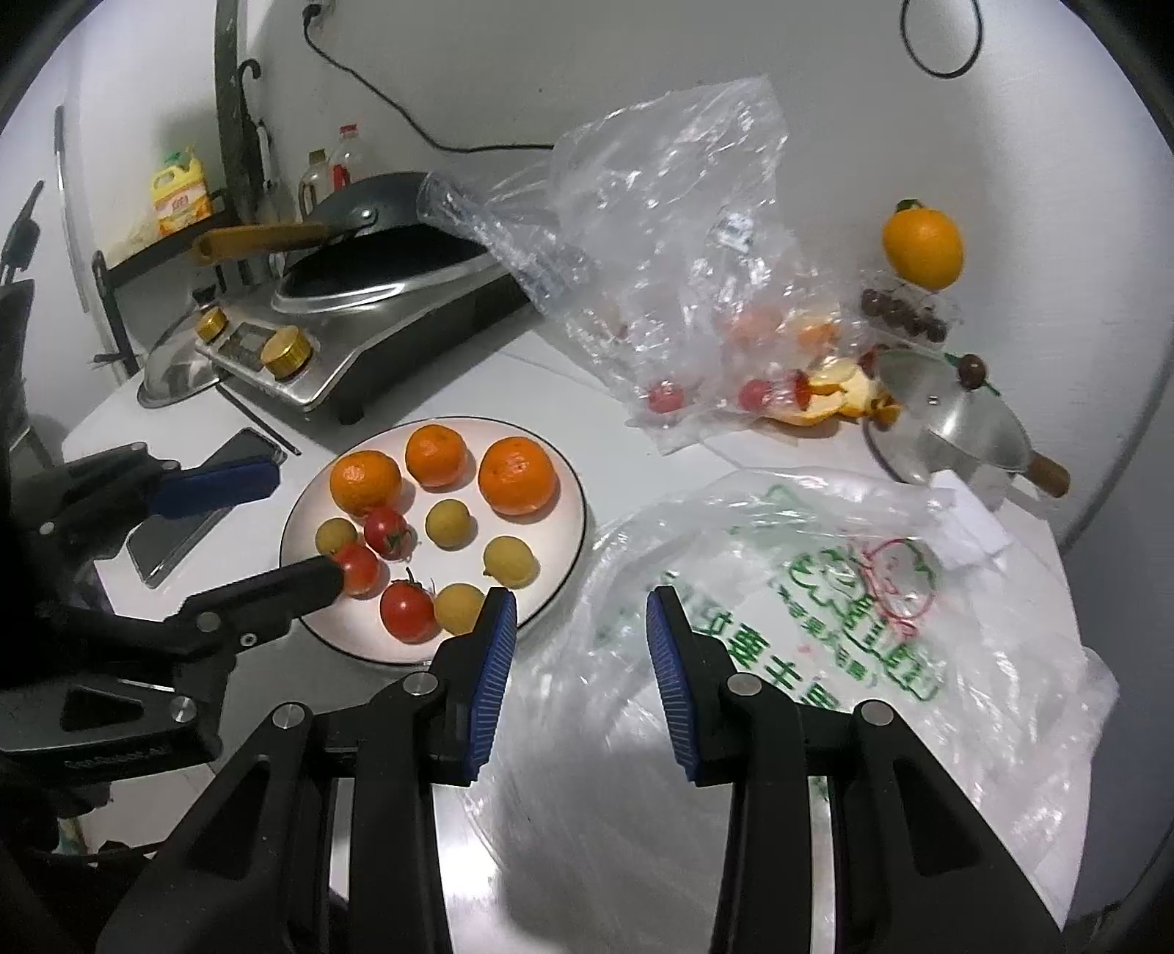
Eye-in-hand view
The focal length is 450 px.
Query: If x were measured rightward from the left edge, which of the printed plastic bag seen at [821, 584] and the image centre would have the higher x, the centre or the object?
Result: the object
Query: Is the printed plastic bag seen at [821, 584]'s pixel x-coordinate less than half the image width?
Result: no
